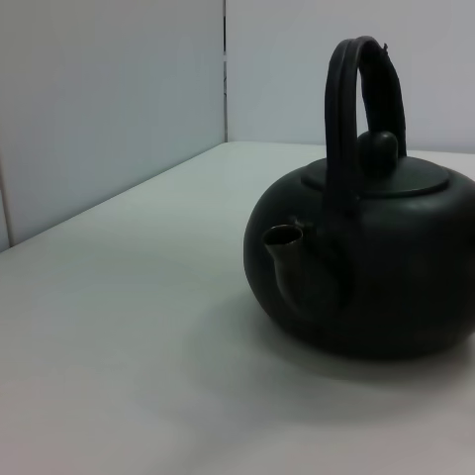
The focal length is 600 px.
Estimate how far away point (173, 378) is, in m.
0.31
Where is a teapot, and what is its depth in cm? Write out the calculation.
Position in the image: (359, 239)
Edges: (359, 38), (359, 356)
Size in pixels = 356 − 38 = 318 px
True size ≈ 15.8 cm
Depth = focal length × true size ÷ size in pixels = 600 × 15.8 ÷ 318 = 29.8 cm
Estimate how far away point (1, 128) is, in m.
0.47
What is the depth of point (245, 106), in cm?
79.1
